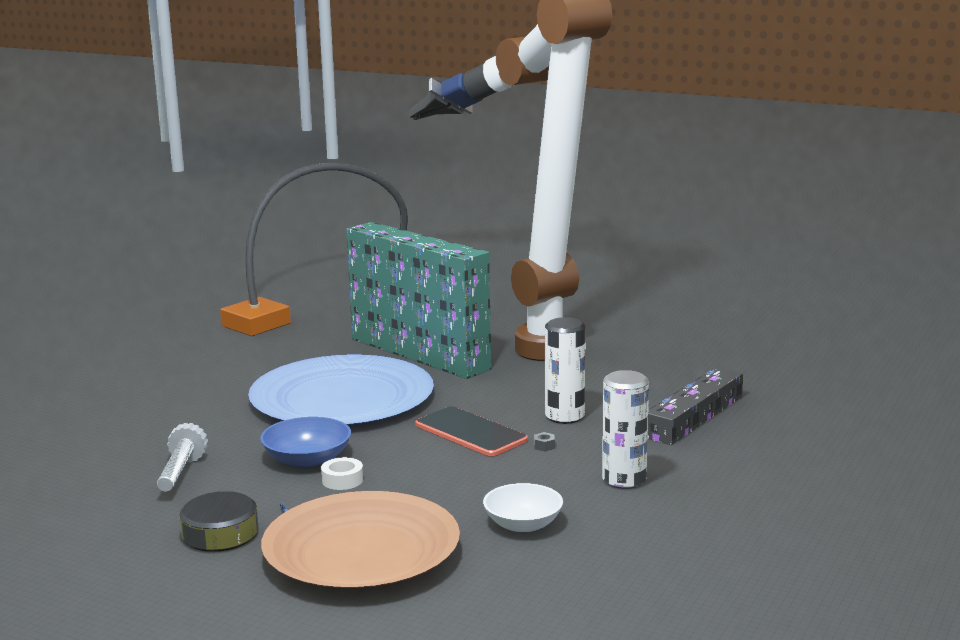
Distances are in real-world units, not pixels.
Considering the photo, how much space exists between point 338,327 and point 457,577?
0.82 meters

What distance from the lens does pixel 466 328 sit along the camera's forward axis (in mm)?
1906

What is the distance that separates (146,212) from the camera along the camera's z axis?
9.416ft

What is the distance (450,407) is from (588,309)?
18.71 inches

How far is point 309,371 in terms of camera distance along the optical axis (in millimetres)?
1943

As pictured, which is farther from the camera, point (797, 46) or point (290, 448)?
point (797, 46)

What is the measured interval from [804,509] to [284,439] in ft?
2.13

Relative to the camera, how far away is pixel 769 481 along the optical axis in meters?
1.60

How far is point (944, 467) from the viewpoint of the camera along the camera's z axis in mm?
1630

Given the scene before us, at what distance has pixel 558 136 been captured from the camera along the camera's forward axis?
186.5cm

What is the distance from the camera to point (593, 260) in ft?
8.12

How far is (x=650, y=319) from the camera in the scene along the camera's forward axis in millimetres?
2160

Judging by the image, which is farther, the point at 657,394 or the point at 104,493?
the point at 657,394

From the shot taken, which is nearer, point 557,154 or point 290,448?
point 290,448

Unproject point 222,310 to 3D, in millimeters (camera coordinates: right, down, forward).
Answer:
(-415, -15, 2154)

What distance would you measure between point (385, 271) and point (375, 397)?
0.739 feet

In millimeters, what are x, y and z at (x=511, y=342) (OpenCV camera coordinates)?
(49, 35, 2072)
